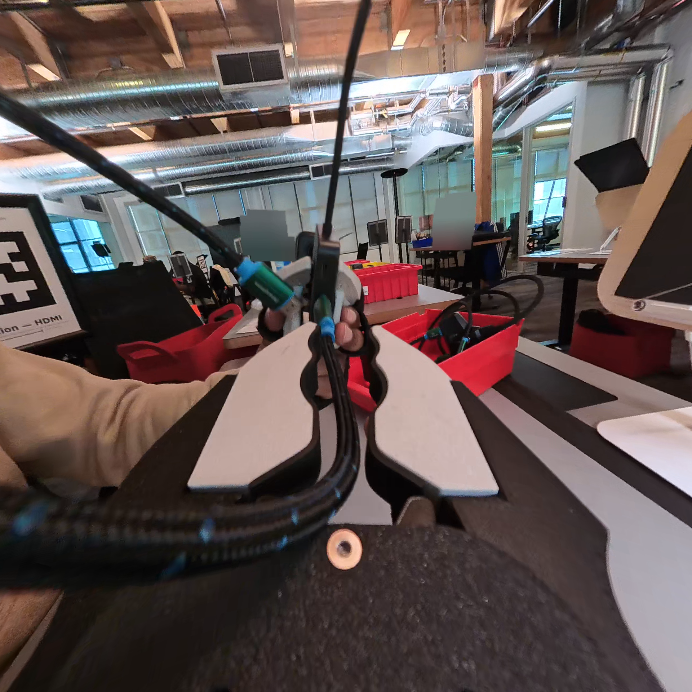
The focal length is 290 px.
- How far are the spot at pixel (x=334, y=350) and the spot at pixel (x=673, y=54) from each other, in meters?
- That's roughly 6.017 meters.
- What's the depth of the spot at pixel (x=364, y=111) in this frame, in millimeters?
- 4901 millimeters or so.
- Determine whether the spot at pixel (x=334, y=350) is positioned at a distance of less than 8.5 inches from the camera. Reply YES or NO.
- YES
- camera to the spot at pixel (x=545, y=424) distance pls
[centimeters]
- 39.4 centimeters from the camera.
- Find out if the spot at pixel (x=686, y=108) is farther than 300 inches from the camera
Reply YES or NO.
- NO
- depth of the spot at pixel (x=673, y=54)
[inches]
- It's roughly 132.3 inches from the lens.
